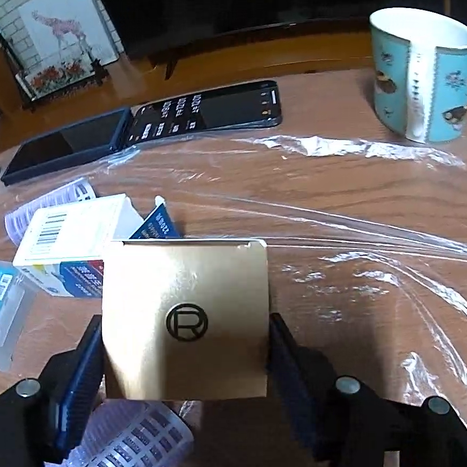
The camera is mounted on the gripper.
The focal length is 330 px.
What's the range from the camera to the gold box at 185,318?
Answer:
10.7cm.
Measure the width of the gold box at 185,318 from the image.
Answer:
5.6cm.
